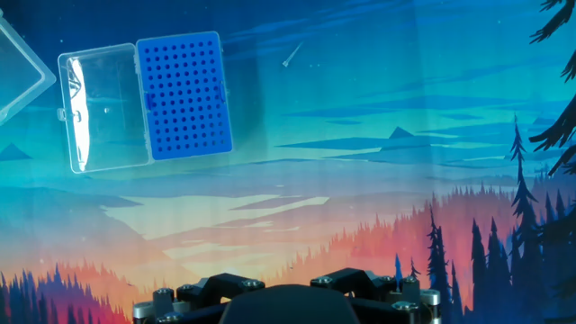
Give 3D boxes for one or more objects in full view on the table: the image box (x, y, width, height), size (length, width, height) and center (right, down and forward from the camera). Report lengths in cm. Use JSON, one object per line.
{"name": "clear plastic container", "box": [58, 32, 174, 142], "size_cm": [17.9, 12.8, 3.5], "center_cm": [-15.2, -6.3, 42.5]}

